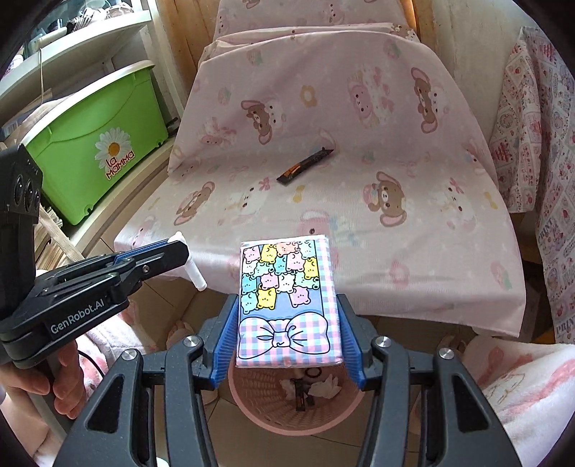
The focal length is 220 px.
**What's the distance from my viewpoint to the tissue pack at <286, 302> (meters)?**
Around 0.106 metres

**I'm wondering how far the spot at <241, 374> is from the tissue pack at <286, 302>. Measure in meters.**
Around 0.335 metres

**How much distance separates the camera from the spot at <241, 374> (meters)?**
Around 0.349 metres

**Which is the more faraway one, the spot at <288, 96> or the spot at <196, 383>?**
The spot at <288, 96>

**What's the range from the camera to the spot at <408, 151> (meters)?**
Around 0.270 metres

